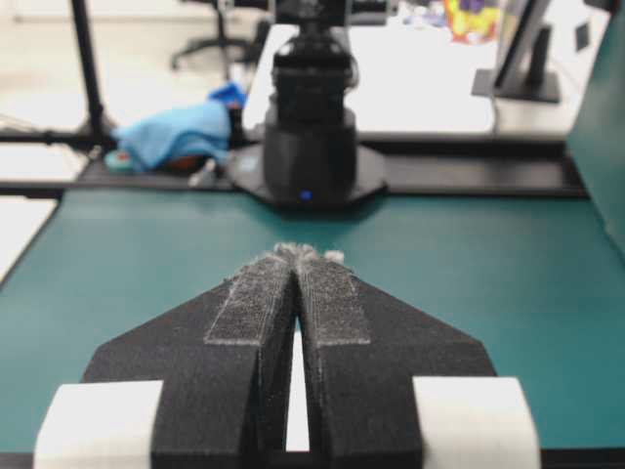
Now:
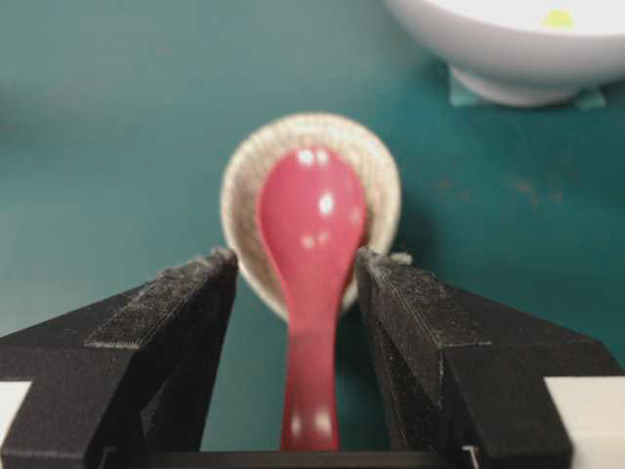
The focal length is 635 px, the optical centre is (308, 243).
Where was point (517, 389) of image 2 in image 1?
on the gripper
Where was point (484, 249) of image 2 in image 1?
out of view
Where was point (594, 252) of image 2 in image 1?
out of view
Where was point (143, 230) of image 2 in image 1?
out of view
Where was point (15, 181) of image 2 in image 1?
out of view
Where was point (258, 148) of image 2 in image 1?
out of view
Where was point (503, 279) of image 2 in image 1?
out of view
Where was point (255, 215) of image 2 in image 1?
out of view
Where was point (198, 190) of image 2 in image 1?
out of view
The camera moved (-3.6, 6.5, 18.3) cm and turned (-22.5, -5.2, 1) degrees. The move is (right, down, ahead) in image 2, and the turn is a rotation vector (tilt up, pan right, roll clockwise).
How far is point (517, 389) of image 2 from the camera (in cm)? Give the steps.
Match in image 1: it moves with the camera, so can't triangulate
Estimated depth ≈ 8.1 cm
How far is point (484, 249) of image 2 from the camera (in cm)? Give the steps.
Match in image 1: out of view, so can't triangulate
Estimated depth ≈ 23.3 cm
